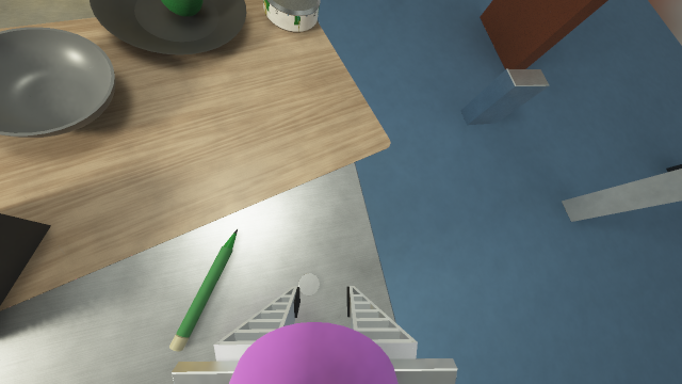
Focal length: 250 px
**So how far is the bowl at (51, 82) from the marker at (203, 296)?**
296mm.

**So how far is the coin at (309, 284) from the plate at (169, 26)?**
389mm.

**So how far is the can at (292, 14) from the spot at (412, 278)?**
1037mm.

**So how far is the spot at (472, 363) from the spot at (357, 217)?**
1111mm.

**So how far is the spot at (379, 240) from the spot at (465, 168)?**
659mm.

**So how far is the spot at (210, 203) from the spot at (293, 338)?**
236mm.

